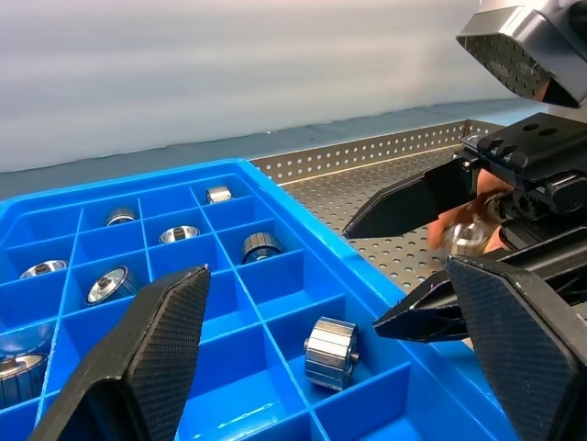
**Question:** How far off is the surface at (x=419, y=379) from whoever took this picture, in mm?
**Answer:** About 159 mm.

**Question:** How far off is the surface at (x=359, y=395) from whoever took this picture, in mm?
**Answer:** About 152 mm.

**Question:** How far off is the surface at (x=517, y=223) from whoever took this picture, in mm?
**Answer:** About 164 mm.

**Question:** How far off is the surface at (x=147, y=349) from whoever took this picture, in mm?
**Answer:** About 65 mm.

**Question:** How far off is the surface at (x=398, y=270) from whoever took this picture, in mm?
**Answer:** About 286 mm.

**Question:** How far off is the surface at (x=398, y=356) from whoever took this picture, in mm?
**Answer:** About 172 mm.

